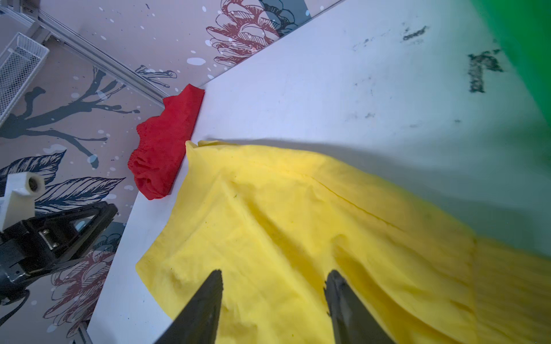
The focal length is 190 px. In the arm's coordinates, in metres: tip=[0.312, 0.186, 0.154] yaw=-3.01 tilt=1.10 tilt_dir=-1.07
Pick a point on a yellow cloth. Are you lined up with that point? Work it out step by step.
Yellow cloth: pixel (278, 216)
Going straight down, the gripper lands at: (354, 280)
Error right in the picture ~ -0.082 m
Error up in the picture ~ 0.073 m
Picture right, in the arm's axes = (cos(yaw), sin(yaw)) = (cos(-3.01), sin(-3.01)) = (-0.991, -0.131)
Picture up, in the arm's axes = (-sin(yaw), cos(yaw)) = (0.131, -0.991)
Move = error right * picture right + error up * picture up = -0.082 * (-0.991, -0.131) + 0.073 * (0.131, -0.991) = (0.091, -0.062) m
Goal = tip + move = (0.312, 0.186) + (0.091, -0.062) = (0.403, 0.124) m
Length of the move = sqrt(0.091**2 + (-0.062)**2) = 0.110 m
Lined up (within 0.02 m)? 0.110 >= 0.02, so no
